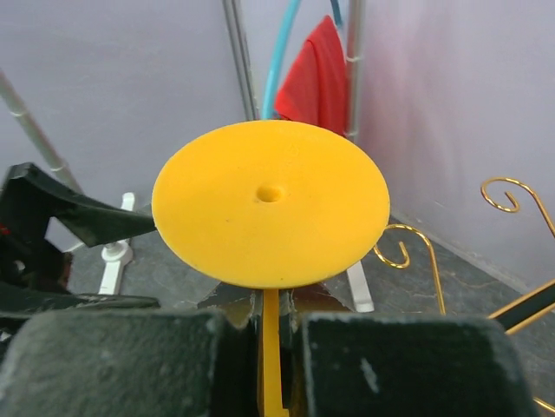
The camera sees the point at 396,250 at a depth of 66.9 centimetres.
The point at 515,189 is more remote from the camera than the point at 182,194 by 38.8 centimetres.
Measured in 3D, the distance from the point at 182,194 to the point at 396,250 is 62.7 centimetres.
